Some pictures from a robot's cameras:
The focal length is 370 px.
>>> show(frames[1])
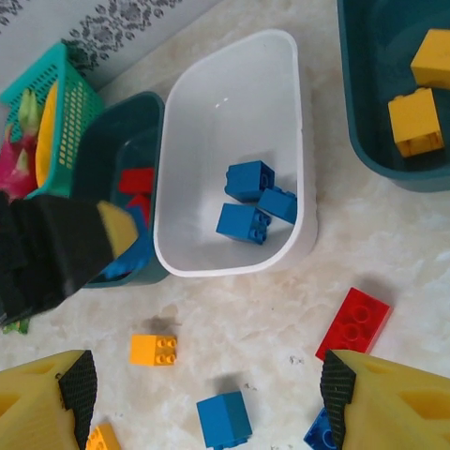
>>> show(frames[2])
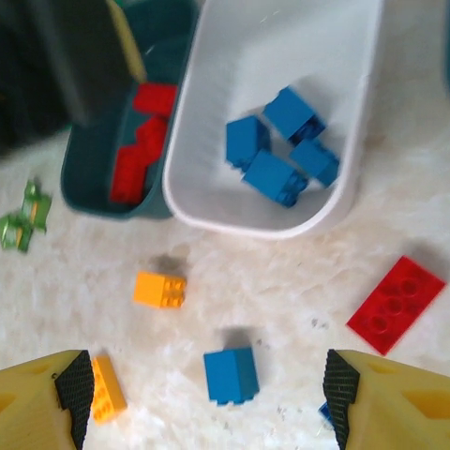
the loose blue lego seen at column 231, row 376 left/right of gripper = right
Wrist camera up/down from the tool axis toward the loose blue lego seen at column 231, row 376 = down
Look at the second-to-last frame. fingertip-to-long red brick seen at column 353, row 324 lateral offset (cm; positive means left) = -11
